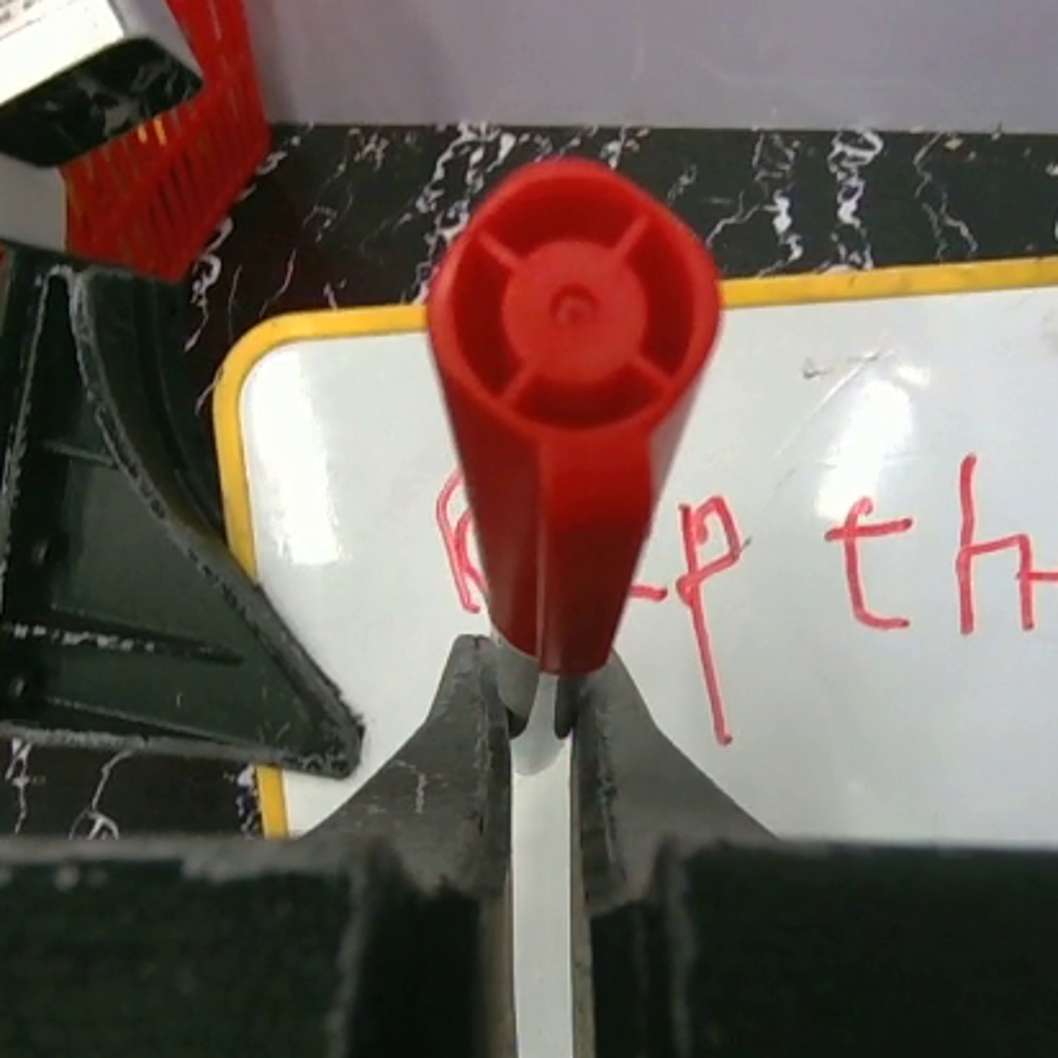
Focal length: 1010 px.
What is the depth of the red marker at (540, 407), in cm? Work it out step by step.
Actual size ≈ 1.3 cm
Edge pixels: (437, 372), (668, 451)
Size in pixels = √((668 - 437)² + (451 - 372)²) = 244 px
Depth = focal length × actual size / size in pixels = 1010 × 1.3 / 244 = 5.4 cm
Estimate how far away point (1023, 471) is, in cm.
21.0
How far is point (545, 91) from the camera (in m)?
0.575
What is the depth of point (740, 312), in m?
0.209
